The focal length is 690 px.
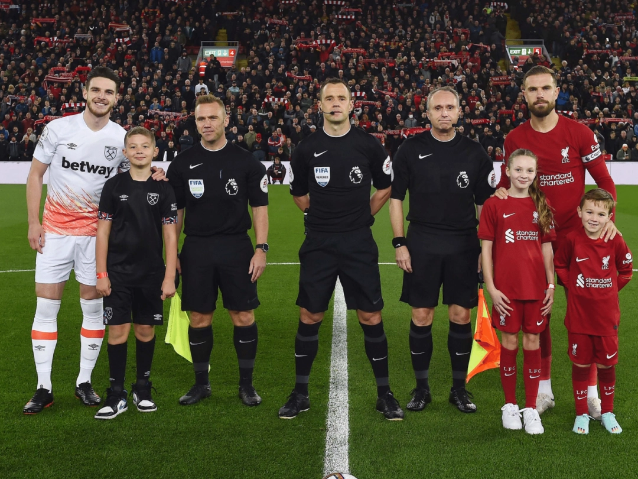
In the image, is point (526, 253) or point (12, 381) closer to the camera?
point (526, 253)

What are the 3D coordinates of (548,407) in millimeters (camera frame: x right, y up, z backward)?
(1535, -1120, -4609)

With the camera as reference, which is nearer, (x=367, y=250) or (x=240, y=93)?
(x=367, y=250)

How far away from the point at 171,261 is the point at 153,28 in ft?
107

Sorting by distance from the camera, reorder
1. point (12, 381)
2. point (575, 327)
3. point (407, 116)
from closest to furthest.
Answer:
point (575, 327) < point (12, 381) < point (407, 116)

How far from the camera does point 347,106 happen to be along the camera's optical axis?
4.42m

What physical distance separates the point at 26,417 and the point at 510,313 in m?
3.15

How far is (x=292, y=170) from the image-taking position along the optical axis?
15.2 ft

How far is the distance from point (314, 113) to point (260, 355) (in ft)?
69.8

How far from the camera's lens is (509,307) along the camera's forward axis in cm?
427

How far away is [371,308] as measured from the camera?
450 cm

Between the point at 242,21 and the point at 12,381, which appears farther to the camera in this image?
the point at 242,21

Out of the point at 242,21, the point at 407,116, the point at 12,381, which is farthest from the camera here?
the point at 242,21

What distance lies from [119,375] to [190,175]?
1398 mm

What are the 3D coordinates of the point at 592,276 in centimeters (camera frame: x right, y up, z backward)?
(166, -22, -419)

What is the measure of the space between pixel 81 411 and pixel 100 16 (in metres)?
34.2

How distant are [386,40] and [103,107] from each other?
30.4 meters

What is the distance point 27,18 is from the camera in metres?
35.3

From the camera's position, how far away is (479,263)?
14.9ft

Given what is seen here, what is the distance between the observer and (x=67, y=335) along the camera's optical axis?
637 centimetres

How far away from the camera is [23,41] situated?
109 ft

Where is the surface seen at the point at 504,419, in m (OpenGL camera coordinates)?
(1.15, -1.12, -4.28)

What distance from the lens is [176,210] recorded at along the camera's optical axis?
4635 millimetres
